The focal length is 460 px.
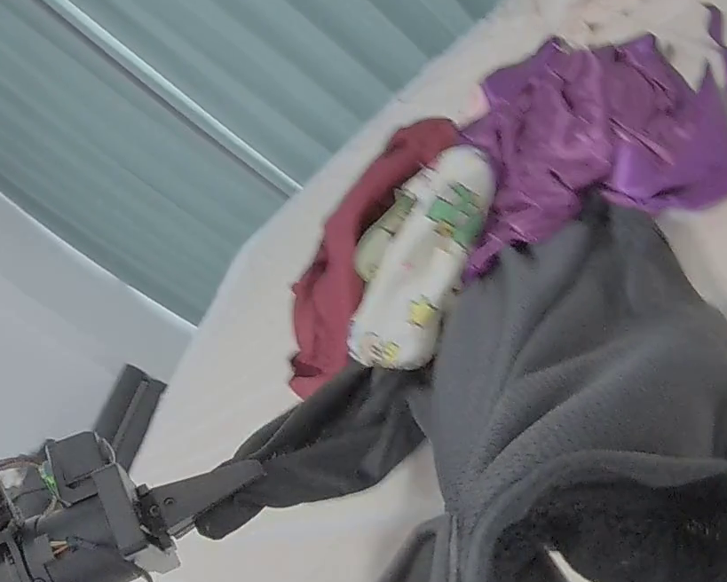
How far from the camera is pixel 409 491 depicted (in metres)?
0.343

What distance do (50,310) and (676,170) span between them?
3204mm

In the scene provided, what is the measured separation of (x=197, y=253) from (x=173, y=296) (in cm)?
56.2

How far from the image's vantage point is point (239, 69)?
171.5 centimetres

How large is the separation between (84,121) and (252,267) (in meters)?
1.378

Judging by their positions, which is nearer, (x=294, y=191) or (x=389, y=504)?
(x=389, y=504)

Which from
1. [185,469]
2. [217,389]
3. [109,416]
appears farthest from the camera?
[109,416]

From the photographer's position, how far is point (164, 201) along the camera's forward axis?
2377mm

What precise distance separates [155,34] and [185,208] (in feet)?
3.061

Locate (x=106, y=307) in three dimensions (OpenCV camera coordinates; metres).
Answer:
(-1.668, 0.109, 2.860)

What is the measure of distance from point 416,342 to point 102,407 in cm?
297.1

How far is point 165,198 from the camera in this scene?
2355 mm

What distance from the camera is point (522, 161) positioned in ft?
1.114

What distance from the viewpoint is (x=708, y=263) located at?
0.225m

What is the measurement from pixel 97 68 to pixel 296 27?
3.275 feet

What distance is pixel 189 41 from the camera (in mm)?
1660

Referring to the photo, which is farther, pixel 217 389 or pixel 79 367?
pixel 79 367

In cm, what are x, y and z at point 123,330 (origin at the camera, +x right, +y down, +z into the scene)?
(-155.6, 25.3, 287.6)

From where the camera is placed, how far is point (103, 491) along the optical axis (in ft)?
0.837

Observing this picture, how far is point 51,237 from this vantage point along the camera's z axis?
276.7 cm

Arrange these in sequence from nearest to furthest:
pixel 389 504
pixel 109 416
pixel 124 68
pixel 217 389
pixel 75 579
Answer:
1. pixel 75 579
2. pixel 389 504
3. pixel 217 389
4. pixel 124 68
5. pixel 109 416

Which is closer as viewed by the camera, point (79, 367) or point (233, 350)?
point (233, 350)

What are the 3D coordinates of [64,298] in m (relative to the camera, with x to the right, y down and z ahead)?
(-1.885, 0.053, 2.700)
